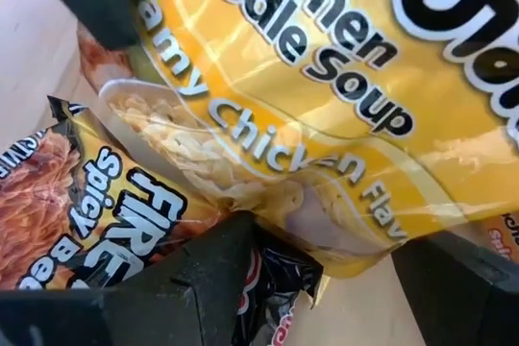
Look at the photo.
In the wrist camera image, pointing straight at the dark packet at (279, 279) requires the gripper to move down.
From the viewpoint of this photo, the dark packet at (279, 279) is 10 centimetres away.
In the photo, the dark packet at (279, 279) is found to the left of the gripper.
